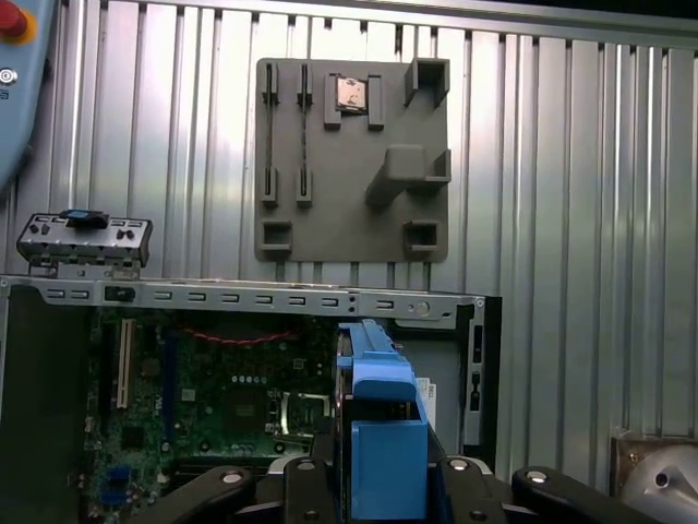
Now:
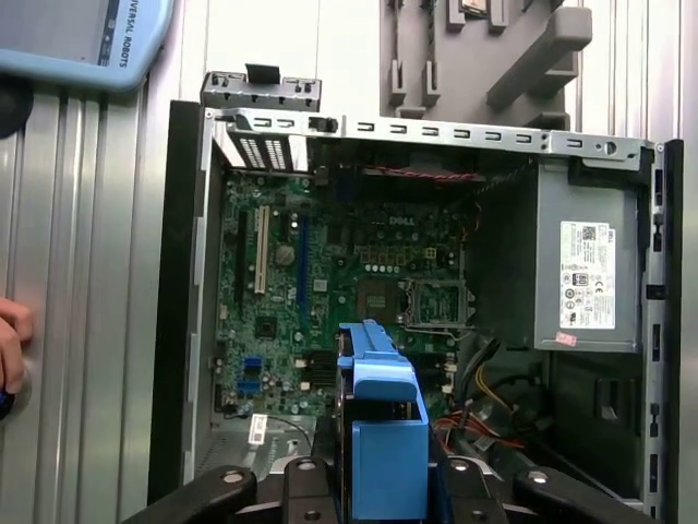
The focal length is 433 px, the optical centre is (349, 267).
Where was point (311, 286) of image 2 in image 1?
[179, 396]
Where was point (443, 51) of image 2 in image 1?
[318, 151]
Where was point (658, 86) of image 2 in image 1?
[547, 179]
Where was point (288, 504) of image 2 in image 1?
on the gripper
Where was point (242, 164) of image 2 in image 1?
hidden
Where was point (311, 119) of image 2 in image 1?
[107, 289]
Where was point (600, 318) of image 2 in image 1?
hidden
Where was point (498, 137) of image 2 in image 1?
[303, 301]
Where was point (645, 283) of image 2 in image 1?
[462, 441]
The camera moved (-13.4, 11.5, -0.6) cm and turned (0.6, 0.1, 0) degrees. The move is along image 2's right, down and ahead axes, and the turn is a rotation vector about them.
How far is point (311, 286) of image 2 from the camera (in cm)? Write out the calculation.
Same point in image 1: (179, 396)
Lens distortion: small
With the camera's turn undone = (179, 396) rotated by (-0.6, -0.1, 0) degrees = (178, 401)
Shift in x = 178 - 311 = -133 px
Pixels from centre = 178 - 349 = -171 px
Depth = (focal length * move right - pixels from centre * move ahead) / shift = (433 * (-13.4) - (-171) * (-0.6)) / (-133) = (-5802.2 - 102.6) / (-133) = -5904.8 / (-133) = 44.4 cm
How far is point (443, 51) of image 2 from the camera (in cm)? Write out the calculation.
Same point in image 1: (318, 151)
Lens distortion: small
With the camera's turn undone = (318, 151) rotated by (-0.6, -0.1, 0) degrees = (317, 156)
Shift in x = 317 - 443 = -126 px
Pixels from centre = 317 - 349 = -32 px
Depth = (focal length * move right - pixels from centre * move ahead) / shift = (433 * (-13.4) - (-32) * (-0.6)) / (-126) = (-5802.2 - 19.2) / (-126) = -5821.4 / (-126) = 46.2 cm
